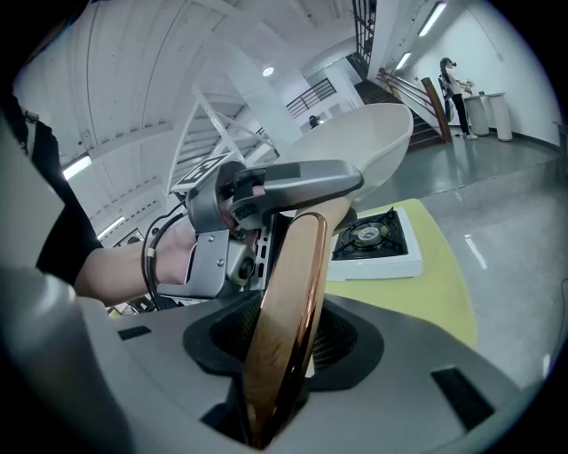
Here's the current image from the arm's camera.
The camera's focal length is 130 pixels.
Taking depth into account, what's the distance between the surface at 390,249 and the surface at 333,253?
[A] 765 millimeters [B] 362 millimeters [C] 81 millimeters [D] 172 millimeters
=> [D] 172 millimeters
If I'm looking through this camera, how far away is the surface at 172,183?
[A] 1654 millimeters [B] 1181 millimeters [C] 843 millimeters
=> [A] 1654 millimeters
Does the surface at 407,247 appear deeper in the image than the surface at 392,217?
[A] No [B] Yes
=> [A] No
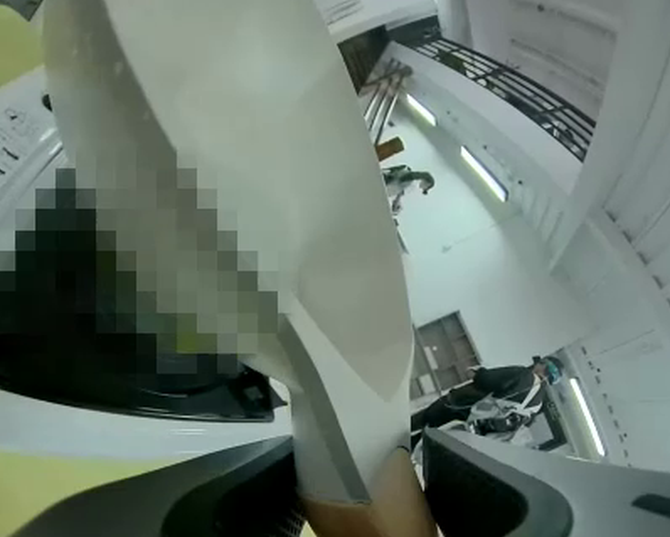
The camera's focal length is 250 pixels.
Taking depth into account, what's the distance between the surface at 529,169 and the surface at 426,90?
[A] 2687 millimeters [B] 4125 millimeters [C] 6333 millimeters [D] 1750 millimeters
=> [A] 2687 millimeters
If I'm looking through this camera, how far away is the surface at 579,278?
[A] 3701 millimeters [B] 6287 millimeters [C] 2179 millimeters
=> [C] 2179 millimeters
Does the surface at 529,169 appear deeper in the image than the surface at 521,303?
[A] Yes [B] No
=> [B] No
